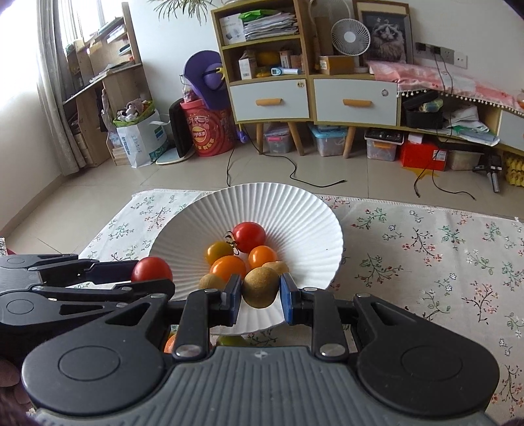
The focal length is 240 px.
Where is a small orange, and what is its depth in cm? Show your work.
Location: (261, 255)
Edge pixels: (248, 260), (274, 251)
Apparent size = sqrt((274 - 248)^2 + (260 - 251)^2) = 28 px
Actual size: about 2.8 cm
Distance = focal length * actual size / apparent size = 240 * 2.8 / 28 = 24.0 cm
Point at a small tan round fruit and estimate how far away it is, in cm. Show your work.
Location: (261, 283)
Edge pixels: (254, 307), (265, 267)
Apparent size = sqrt((265 - 254)^2 + (307 - 267)^2) = 41 px
Actual size: about 2.3 cm
Distance = focal length * actual size / apparent size = 240 * 2.3 / 41 = 13.5 cm
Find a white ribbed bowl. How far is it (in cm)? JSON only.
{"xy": [303, 228], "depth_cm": 26.5}
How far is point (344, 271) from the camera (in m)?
0.24
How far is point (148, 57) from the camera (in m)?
1.23
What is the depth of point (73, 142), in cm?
155.6
